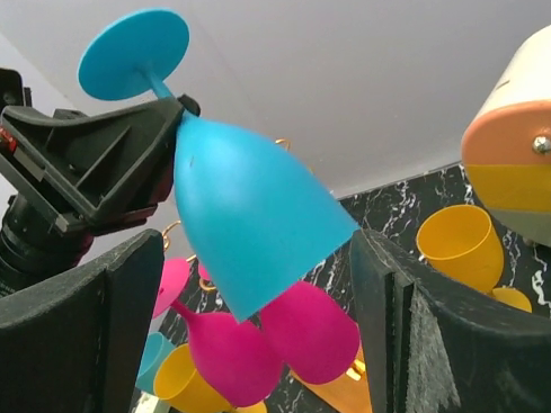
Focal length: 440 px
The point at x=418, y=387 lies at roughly 8.5 cm from the camera.
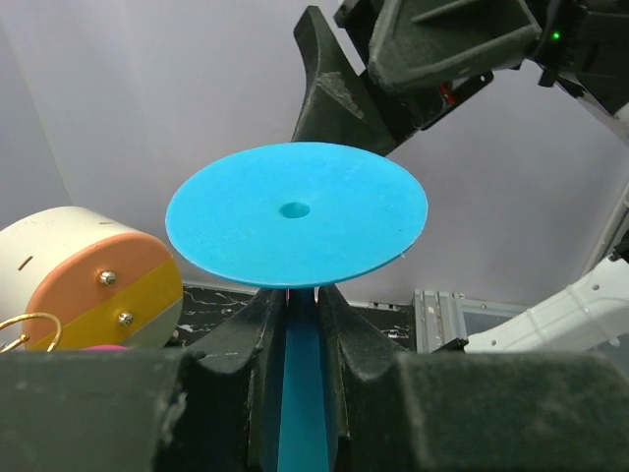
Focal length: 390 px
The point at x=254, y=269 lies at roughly 8.9 cm from the camera.
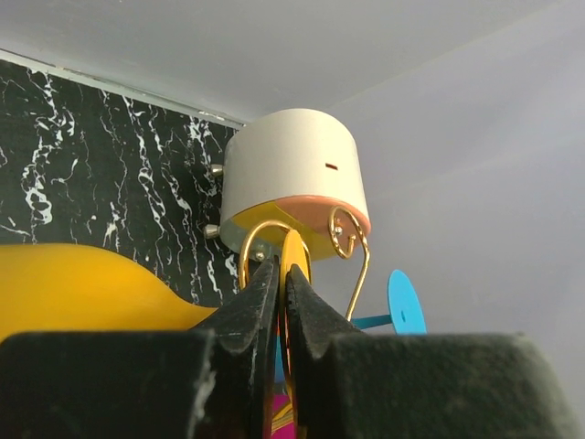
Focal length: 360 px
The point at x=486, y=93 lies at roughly 67.3 cm from the camera.
